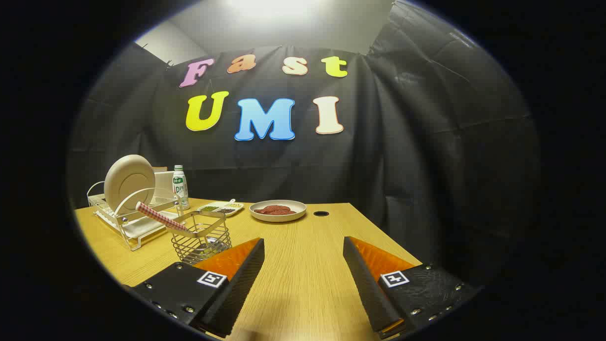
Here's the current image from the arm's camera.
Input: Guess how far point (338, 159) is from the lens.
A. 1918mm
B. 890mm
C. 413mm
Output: B. 890mm
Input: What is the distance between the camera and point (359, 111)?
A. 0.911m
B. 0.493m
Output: A. 0.911m
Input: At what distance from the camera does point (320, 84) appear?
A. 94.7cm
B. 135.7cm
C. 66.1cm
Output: A. 94.7cm
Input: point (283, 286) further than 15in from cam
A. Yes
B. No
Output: B. No
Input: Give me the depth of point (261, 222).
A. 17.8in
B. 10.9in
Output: A. 17.8in
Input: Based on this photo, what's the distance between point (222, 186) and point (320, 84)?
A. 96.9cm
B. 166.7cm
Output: A. 96.9cm
